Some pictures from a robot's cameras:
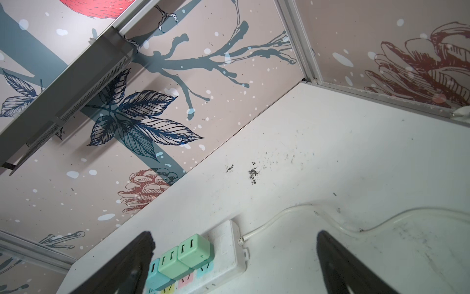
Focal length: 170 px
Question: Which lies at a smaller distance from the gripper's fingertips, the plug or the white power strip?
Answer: The white power strip.

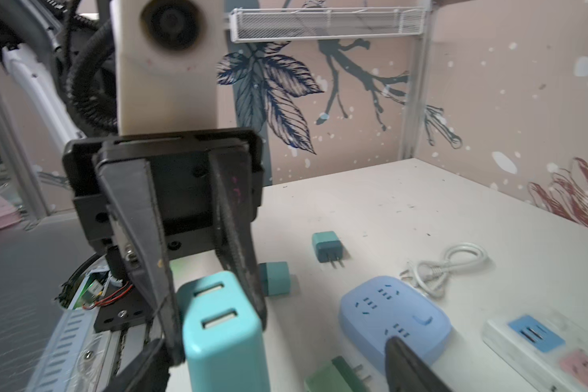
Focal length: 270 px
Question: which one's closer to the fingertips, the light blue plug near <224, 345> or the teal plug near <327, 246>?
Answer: The light blue plug.

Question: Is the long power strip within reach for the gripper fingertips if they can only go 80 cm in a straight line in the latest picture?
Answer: Yes.

